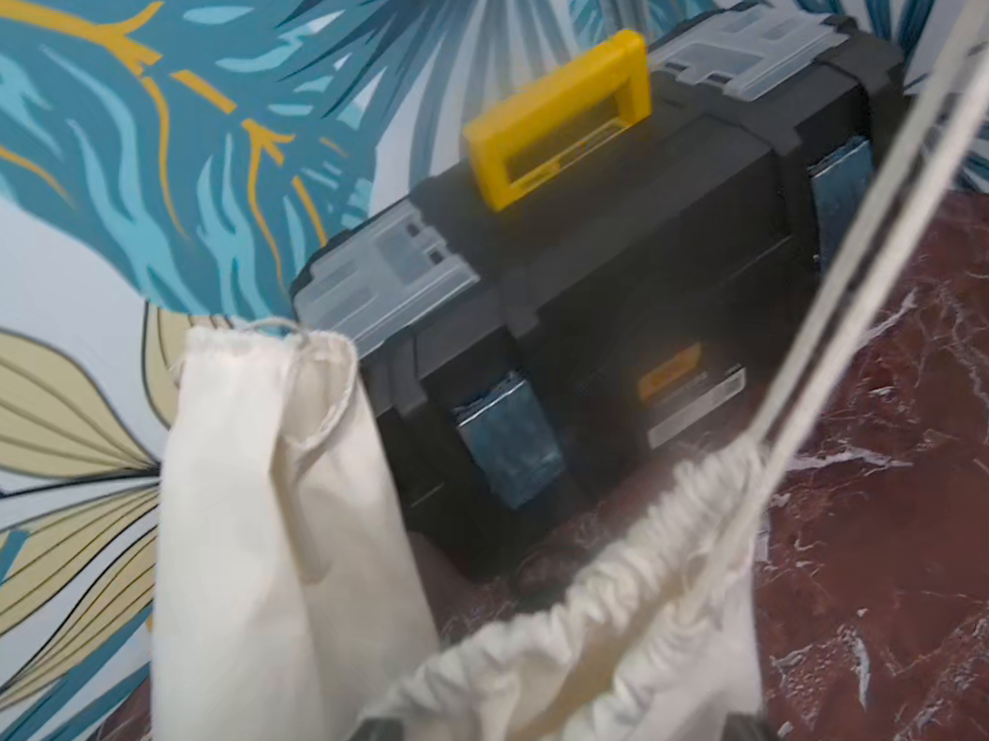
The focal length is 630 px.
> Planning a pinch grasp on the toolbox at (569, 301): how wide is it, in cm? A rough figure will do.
I'd put it at 25 centimetres.
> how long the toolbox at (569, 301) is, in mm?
My estimate is 370 millimetres.
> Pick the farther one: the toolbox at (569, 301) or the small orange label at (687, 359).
The small orange label is more distant.
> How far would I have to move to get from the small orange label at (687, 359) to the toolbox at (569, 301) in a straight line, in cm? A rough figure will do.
They're about 11 centimetres apart.
